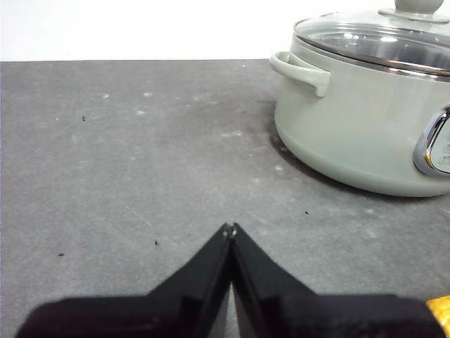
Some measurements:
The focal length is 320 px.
L/R offset from the jaws to the corn (m; use signs: + is right) ... 0.133
gripper-frame vertical shift to the corn (m; use signs: + is up) ... -0.080
the pot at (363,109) offset from gripper (L/R) (m; positive means right) ... 0.120
gripper advance to level with the corn (m) ... 0.044
the pot approach depth from the fingertips (m) ... 0.174
